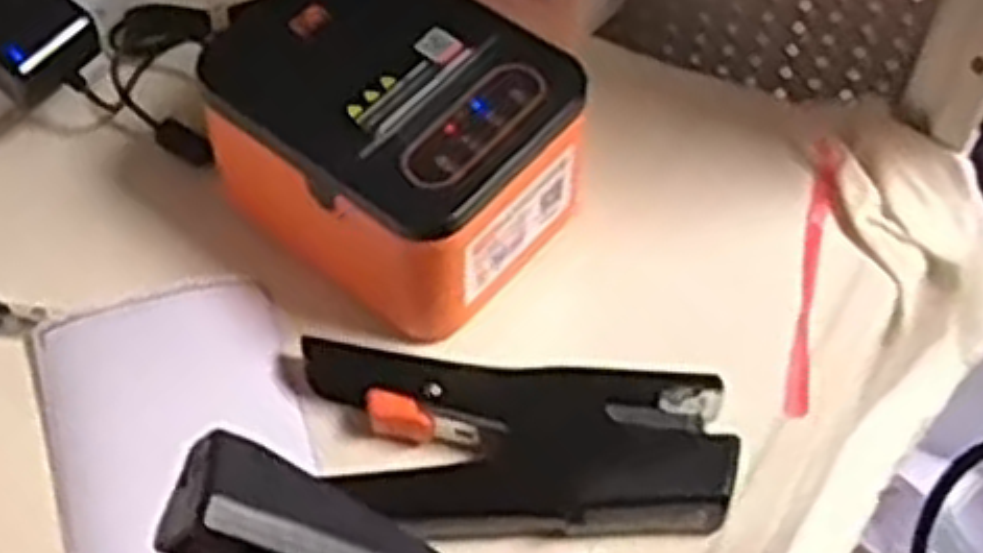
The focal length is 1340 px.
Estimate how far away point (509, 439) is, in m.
0.512
